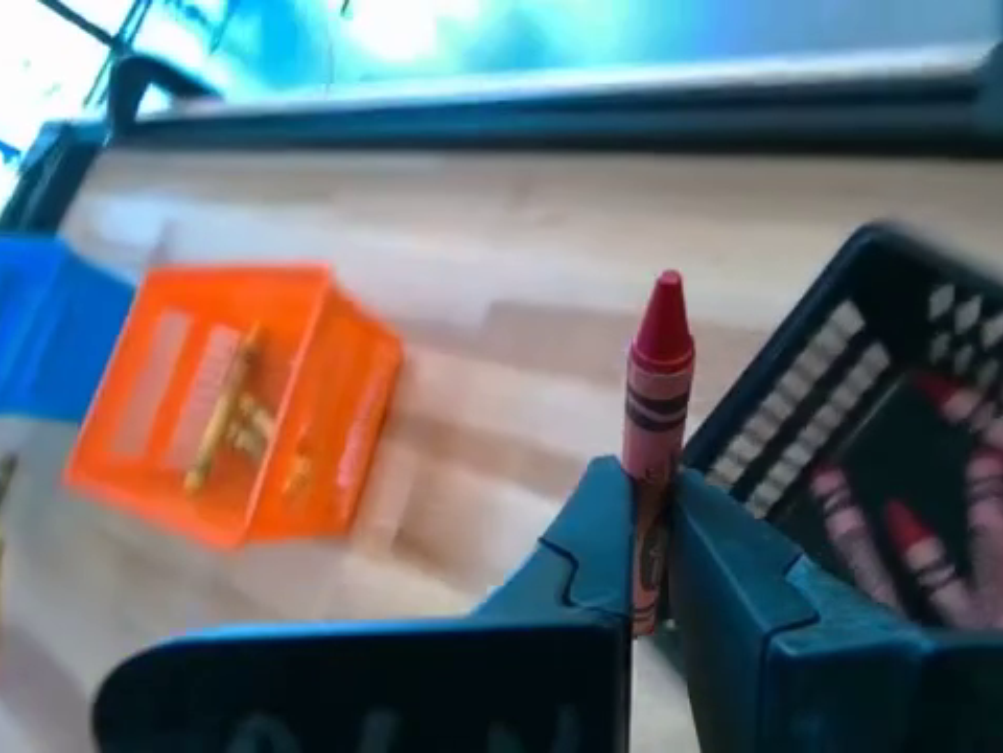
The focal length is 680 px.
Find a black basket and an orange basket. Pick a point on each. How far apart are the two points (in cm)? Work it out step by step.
Black basket: pixel (905, 314), depth ≈ 17.5 cm
Orange basket: pixel (232, 427), depth ≈ 34.2 cm
Offset in the image plane ≈ 26.7 cm
Depth offset = 34.2 − 17.5 = 16.7 cm
Straight-line distance = √(offset in the image plane² + depth offset²) = √(26.7² + 16.7²) = 31.5 cm
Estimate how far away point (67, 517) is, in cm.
42.0
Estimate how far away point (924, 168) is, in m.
0.21
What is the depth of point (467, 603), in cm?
25.3
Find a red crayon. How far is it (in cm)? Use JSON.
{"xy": [663, 344], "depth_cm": 8.5}
